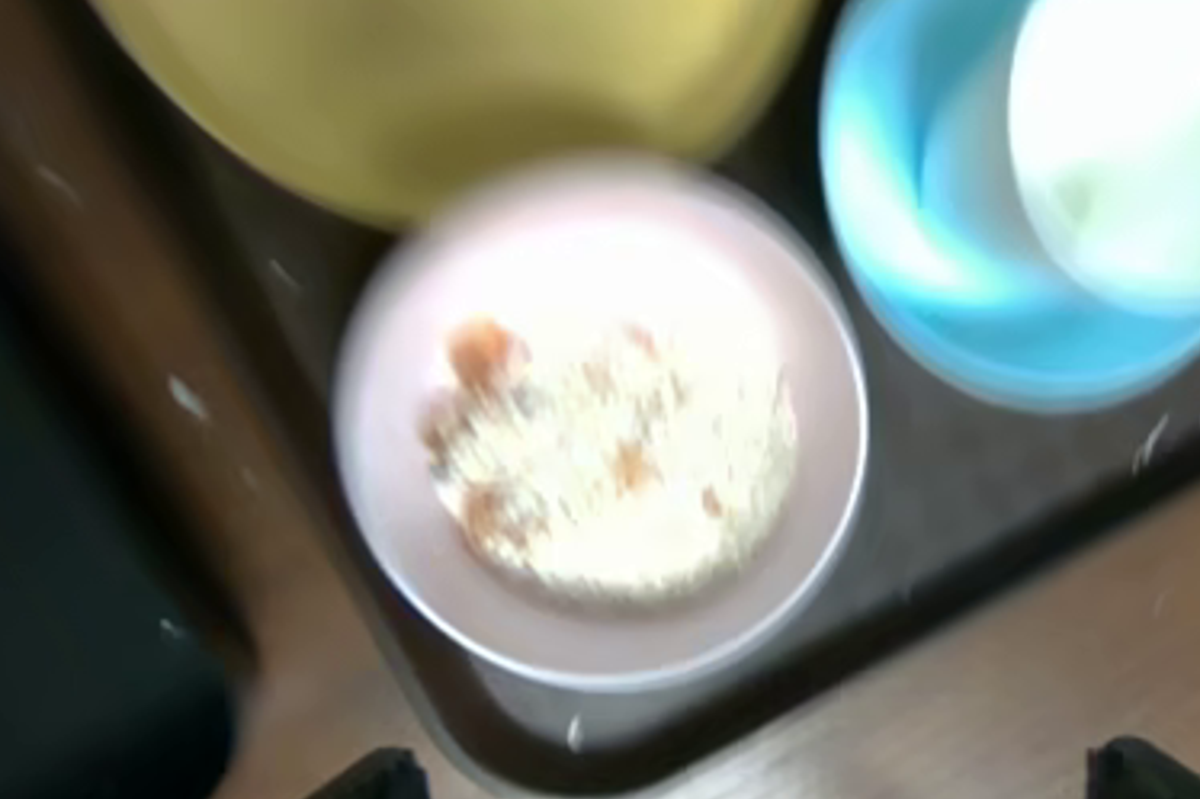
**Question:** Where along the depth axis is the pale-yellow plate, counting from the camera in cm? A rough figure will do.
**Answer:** 27 cm

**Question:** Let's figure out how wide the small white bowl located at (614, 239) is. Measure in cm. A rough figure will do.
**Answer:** 12 cm

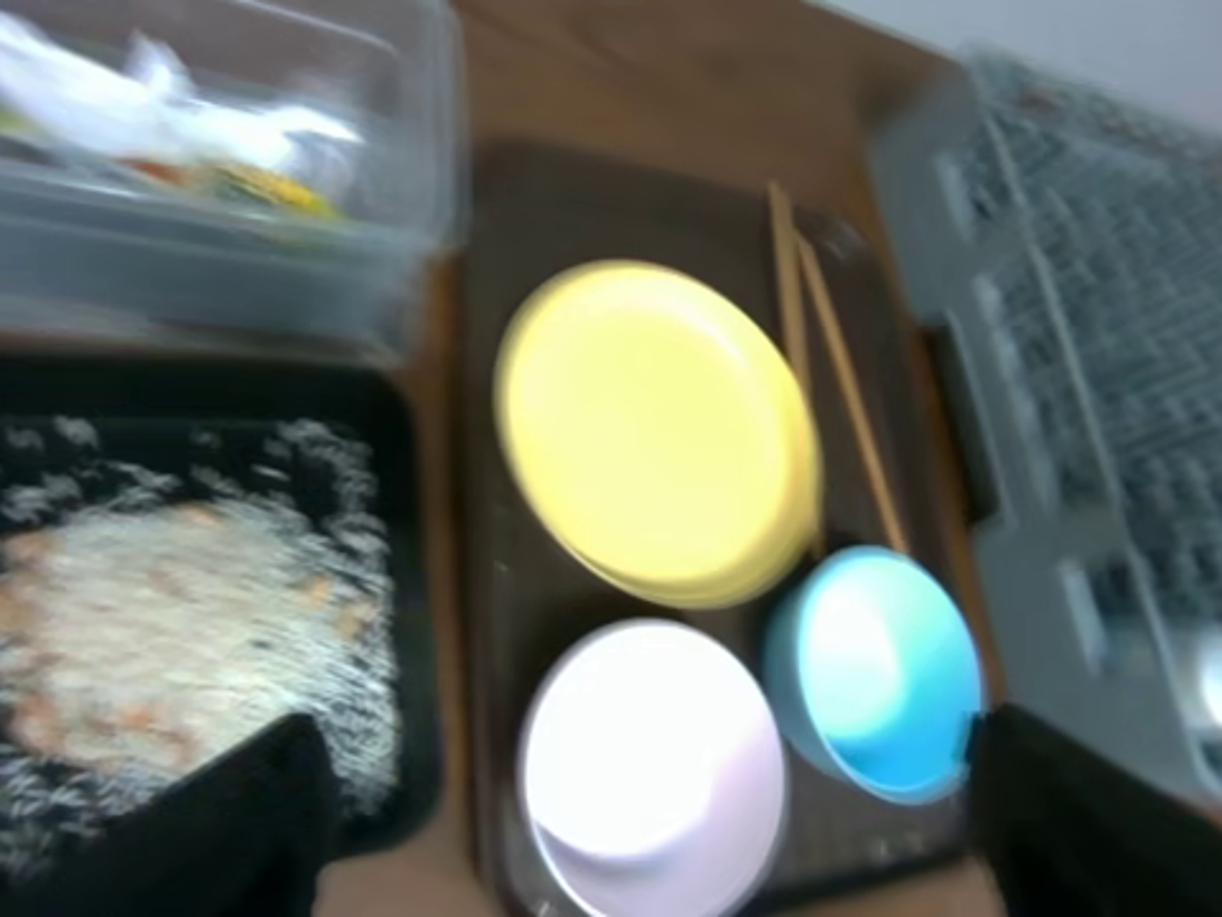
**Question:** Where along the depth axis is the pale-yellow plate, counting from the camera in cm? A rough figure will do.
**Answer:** 45 cm

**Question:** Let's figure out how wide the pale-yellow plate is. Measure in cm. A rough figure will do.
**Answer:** 19 cm

